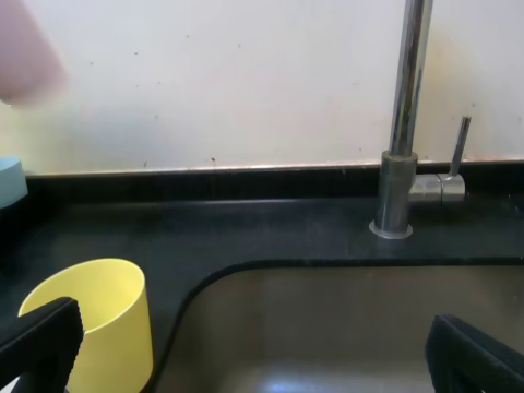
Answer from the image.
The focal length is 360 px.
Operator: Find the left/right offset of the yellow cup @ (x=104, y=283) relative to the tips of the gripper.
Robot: 117 millimeters left
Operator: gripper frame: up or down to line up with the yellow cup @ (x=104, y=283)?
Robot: Down
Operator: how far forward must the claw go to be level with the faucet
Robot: About 275 millimeters
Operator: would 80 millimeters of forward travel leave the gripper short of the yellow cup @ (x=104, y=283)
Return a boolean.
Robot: True
